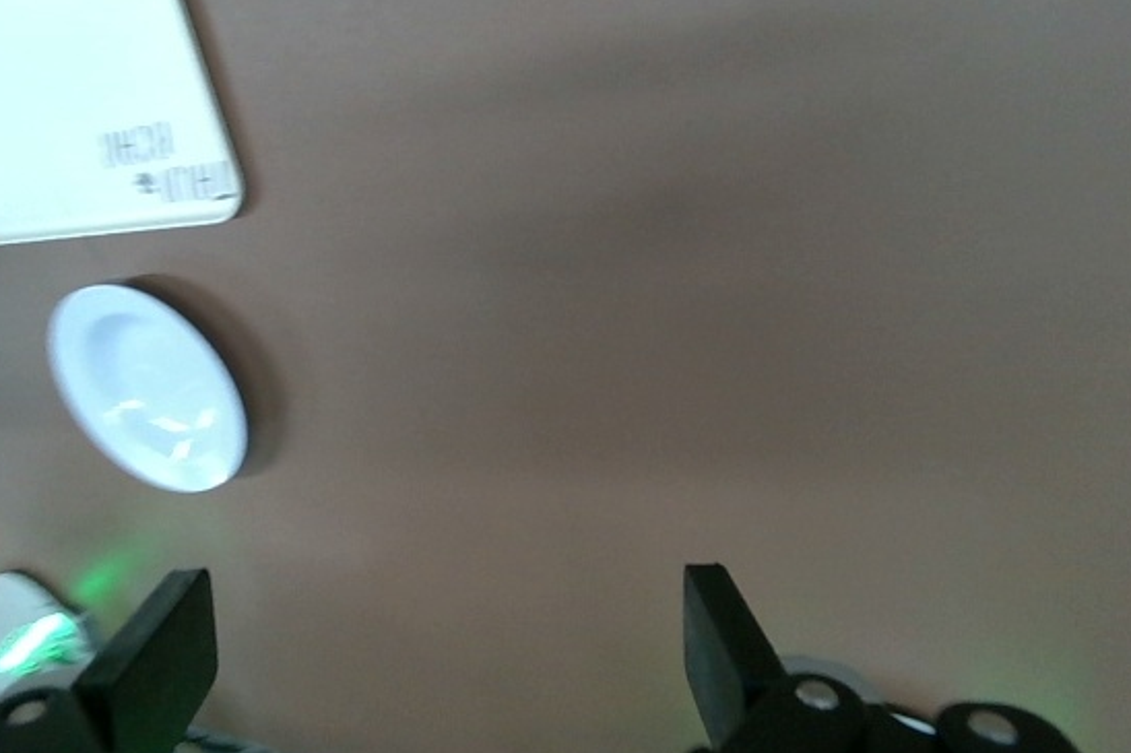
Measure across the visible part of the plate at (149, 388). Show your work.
True size ~ 22.4 cm
Edge pixels: (60, 302), (233, 474)
Size in the image = sqrt((233 - 60)**2 + (474 - 302)**2) = 244 px
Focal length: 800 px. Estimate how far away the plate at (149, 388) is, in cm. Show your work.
Depth = focal length * true size / size in the image = 800 * 22.4 / 244 = 73.4 cm
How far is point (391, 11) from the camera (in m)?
0.520
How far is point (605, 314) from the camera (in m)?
0.549
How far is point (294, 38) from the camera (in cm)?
55.7
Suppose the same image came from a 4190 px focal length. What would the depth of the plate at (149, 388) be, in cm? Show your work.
Depth = focal length * true size / size in the image = 4190 * 22.4 / 244 = 384.7 cm
